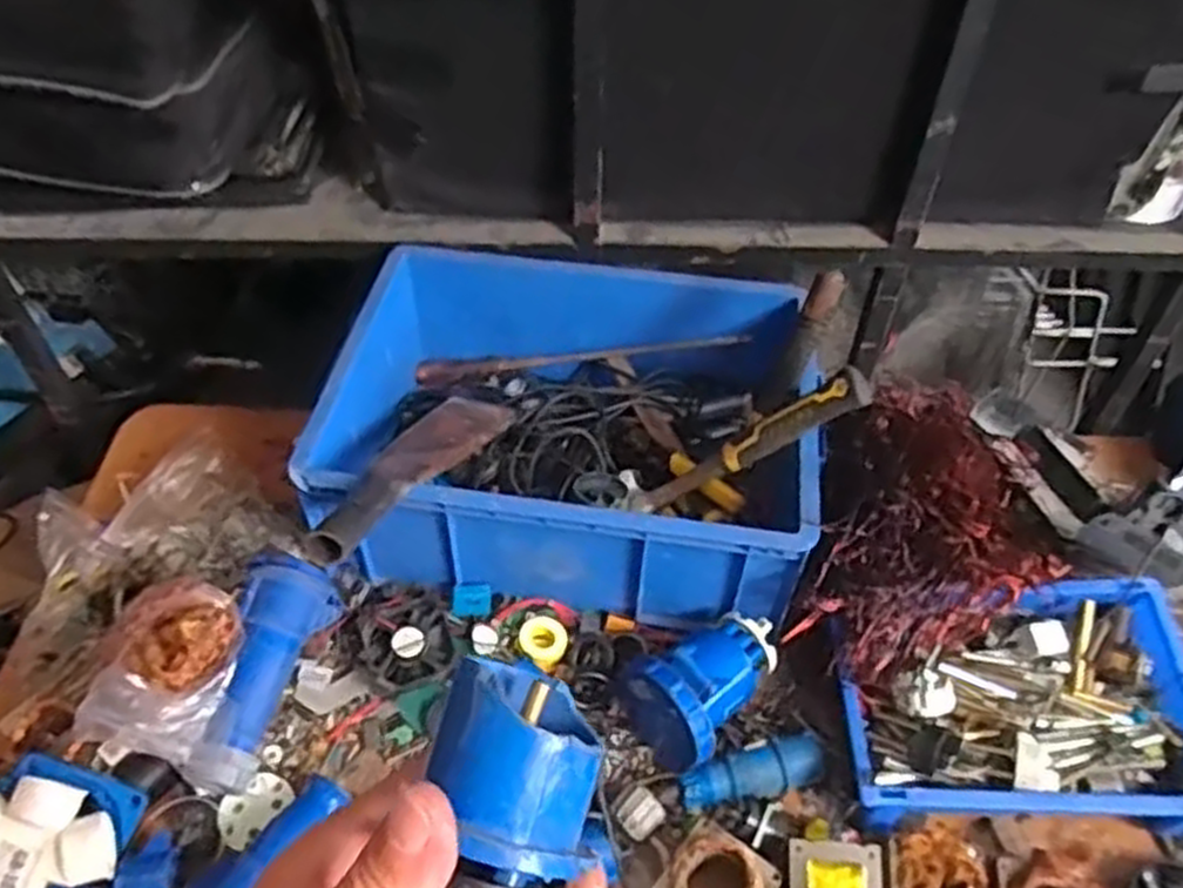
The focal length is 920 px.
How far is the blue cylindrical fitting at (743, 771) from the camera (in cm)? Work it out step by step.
Opposite edges: (681, 799), (823, 752)
Actual size ≈ 13.4 cm
Size in pixels = √((823 − 681)² + (799 − 752)²) = 150 px
Distance = focal length × actual size ÷ size in pixels = 920 × 13.4 ÷ 150 = 82.2 cm
